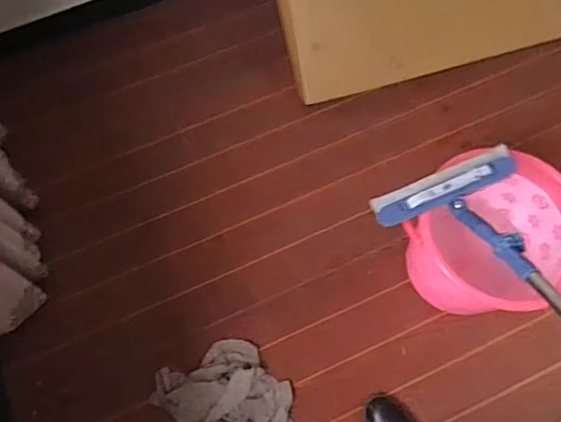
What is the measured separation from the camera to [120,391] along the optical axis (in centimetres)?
134.0

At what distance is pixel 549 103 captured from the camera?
5.181 ft

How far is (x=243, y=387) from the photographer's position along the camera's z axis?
1.186 meters

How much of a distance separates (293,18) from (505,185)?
0.630m

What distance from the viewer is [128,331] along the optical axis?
137.9cm

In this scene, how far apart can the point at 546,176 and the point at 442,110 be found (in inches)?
20.34

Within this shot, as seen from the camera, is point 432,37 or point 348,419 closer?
point 348,419

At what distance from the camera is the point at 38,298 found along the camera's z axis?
1.230 meters

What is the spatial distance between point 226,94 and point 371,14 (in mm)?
552

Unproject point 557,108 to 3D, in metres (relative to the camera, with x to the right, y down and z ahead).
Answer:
(0.782, -0.292, 1.580)

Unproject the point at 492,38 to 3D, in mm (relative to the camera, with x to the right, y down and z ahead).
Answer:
(588, -479, 1539)

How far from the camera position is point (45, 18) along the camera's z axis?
1.502 meters

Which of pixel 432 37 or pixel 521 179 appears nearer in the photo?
pixel 521 179

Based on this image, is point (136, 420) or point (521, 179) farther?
point (136, 420)

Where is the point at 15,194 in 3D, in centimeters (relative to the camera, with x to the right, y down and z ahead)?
(-59.8, -3.6, 119.7)

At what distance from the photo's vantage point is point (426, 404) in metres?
1.241

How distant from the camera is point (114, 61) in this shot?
170.1 centimetres

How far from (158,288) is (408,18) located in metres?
0.977

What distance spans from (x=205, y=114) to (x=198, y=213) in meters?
0.456

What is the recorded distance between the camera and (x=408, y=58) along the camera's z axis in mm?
1482

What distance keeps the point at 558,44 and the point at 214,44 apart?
1068 millimetres

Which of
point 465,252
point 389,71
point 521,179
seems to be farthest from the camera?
point 389,71

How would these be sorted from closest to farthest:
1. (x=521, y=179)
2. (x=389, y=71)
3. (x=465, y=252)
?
(x=521, y=179)
(x=465, y=252)
(x=389, y=71)
